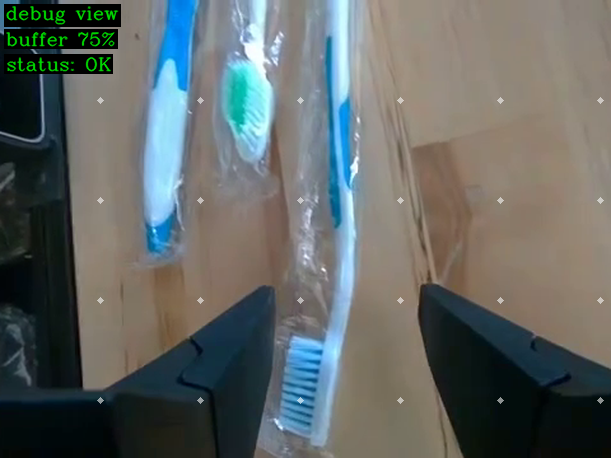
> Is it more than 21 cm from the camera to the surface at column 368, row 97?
no
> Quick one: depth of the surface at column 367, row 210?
The surface at column 367, row 210 appears at a camera distance of 13.0 cm.
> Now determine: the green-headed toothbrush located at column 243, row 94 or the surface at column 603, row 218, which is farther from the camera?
Comparing the surface at column 603, row 218 and the green-headed toothbrush located at column 243, row 94, the more distant object is the green-headed toothbrush located at column 243, row 94.
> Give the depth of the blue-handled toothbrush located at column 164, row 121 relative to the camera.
The z-distance from the camera to the blue-handled toothbrush located at column 164, row 121 is 14.9 cm.
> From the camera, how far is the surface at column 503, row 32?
Along the camera's viewing axis, the surface at column 503, row 32 is 12.3 cm out.
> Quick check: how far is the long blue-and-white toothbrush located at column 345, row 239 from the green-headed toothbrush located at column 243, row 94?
The 3D distance between the long blue-and-white toothbrush located at column 345, row 239 and the green-headed toothbrush located at column 243, row 94 comes to 5.8 cm.
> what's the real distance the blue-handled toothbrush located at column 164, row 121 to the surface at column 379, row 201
The direct distance between the blue-handled toothbrush located at column 164, row 121 and the surface at column 379, row 201 works out to 8.3 cm.
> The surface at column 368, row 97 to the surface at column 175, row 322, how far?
The distance from the surface at column 368, row 97 to the surface at column 175, row 322 is 10.3 cm.
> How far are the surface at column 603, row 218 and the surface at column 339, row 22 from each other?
The straight-line distance between the surface at column 603, row 218 and the surface at column 339, row 22 is 10.1 cm.
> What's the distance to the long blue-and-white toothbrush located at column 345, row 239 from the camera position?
The estimated depth of the long blue-and-white toothbrush located at column 345, row 239 from the camera is 13.1 cm.
